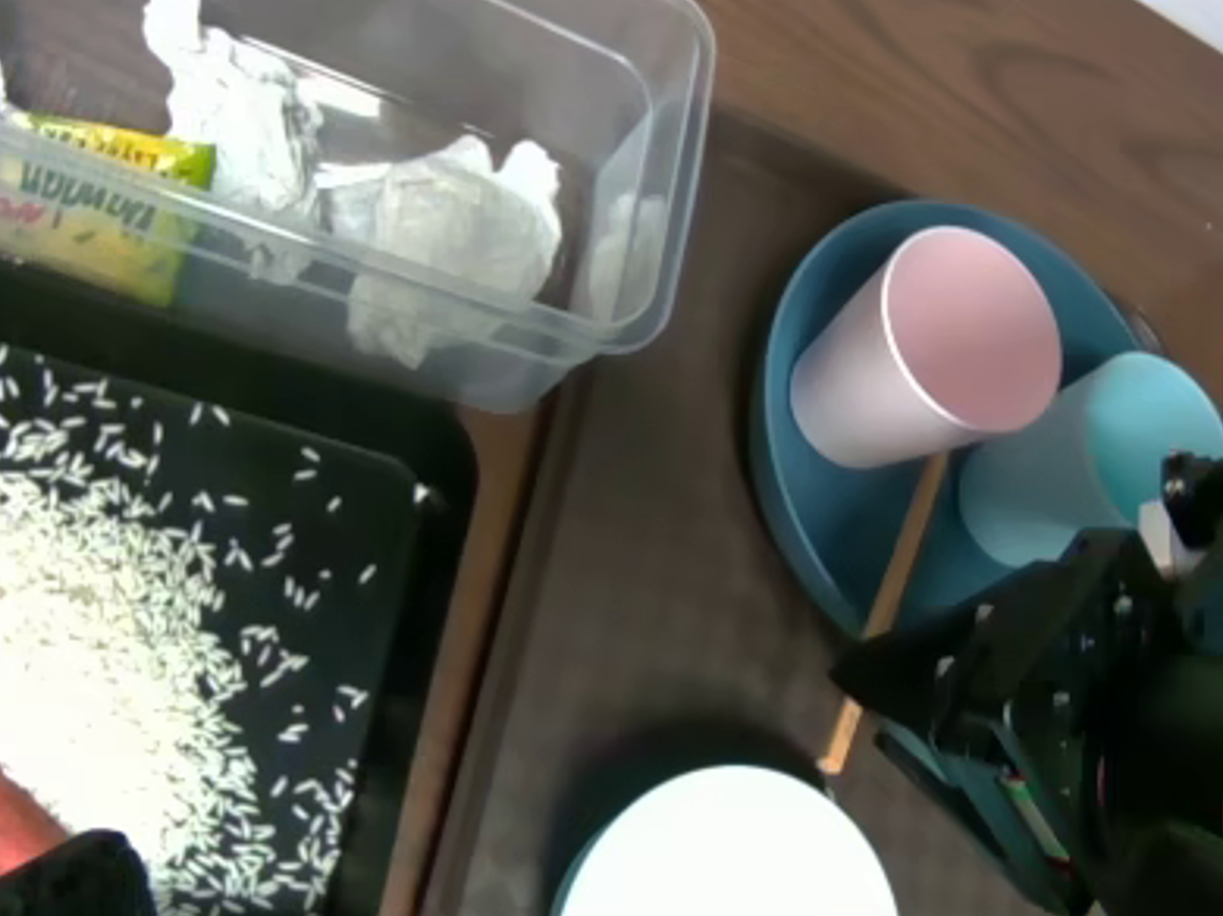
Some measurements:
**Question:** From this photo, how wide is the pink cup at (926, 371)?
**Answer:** 6.9 cm.

